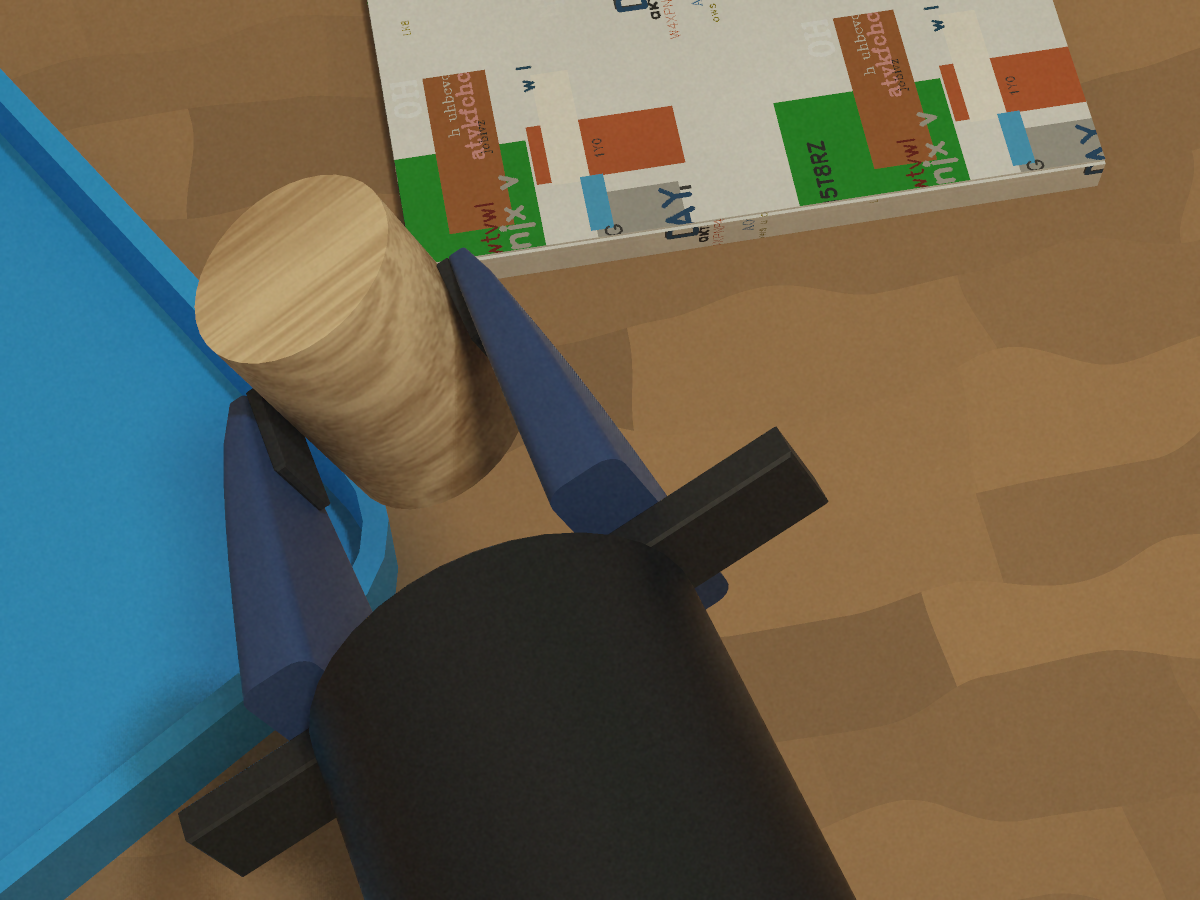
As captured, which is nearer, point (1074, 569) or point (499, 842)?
point (499, 842)

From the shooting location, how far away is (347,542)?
0.624 metres

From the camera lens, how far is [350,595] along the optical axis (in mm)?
345

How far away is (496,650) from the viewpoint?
0.283 metres

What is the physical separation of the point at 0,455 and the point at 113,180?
0.318 ft

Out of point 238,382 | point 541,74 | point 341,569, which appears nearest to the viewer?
point 341,569

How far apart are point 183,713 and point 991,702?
0.718ft

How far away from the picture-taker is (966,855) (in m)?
0.589

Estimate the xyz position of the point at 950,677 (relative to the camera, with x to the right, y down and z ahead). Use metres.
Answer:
(0.096, 0.062, 0.611)

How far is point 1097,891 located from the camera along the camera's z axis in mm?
585

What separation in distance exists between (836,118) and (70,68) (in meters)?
0.239

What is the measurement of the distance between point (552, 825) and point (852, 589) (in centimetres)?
36.5

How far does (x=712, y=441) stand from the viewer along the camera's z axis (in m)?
0.642

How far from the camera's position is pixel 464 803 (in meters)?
0.272

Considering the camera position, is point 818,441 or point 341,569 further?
point 818,441

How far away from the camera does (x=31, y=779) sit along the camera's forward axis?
0.594 meters

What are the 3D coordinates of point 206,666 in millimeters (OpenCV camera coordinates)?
(-107, 59, 608)
